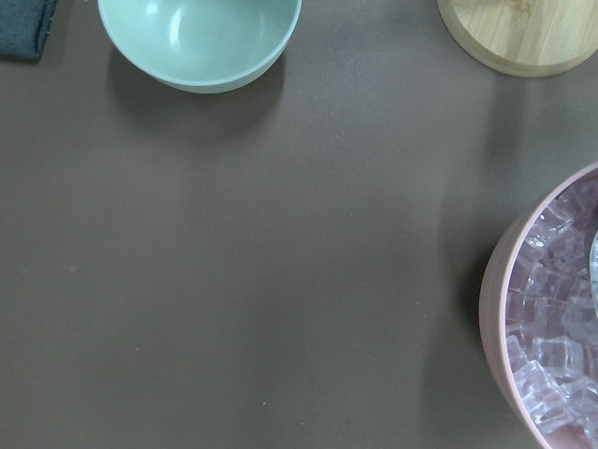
Estimate the camera's range to the spot at pixel 233,153. Tell me briefly.
Answer:
33.3 cm from the camera.
What depth would a depth sensor at the camera report for the spot at pixel 454,344? Tell me briefly.
Answer:
Roughly 32.4 cm from the viewpoint.
distance camera the spot at pixel 523,161
Tell me briefly.
Answer:
Roughly 34.0 cm from the viewpoint.
